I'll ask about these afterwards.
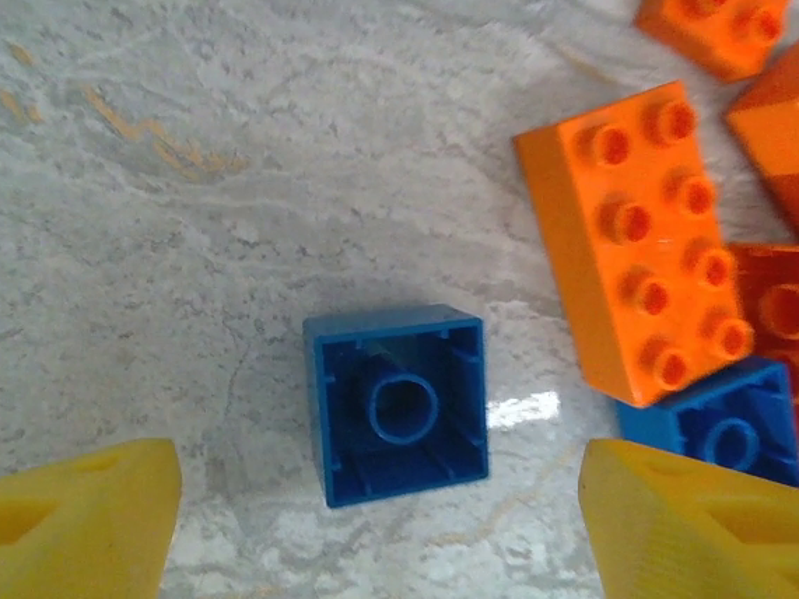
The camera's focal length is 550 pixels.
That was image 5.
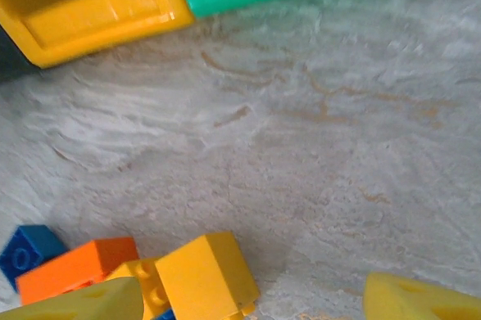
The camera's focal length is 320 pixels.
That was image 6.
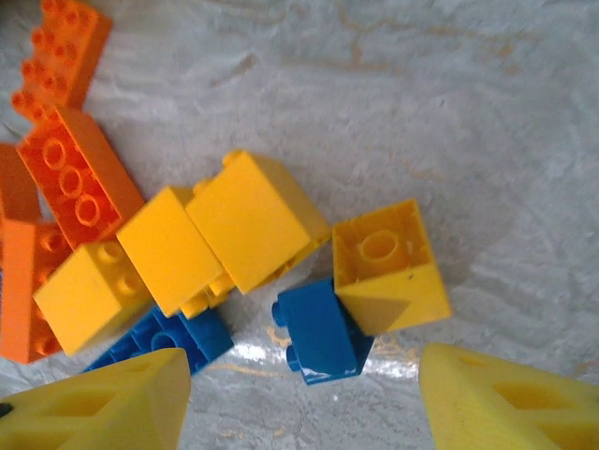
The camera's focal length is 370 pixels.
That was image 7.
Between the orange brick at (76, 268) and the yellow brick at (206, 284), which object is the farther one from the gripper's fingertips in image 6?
The orange brick
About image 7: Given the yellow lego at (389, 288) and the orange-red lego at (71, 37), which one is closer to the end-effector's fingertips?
The yellow lego
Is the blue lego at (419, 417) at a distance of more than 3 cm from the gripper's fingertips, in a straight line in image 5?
No
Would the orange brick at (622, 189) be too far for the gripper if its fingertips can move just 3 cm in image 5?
Yes
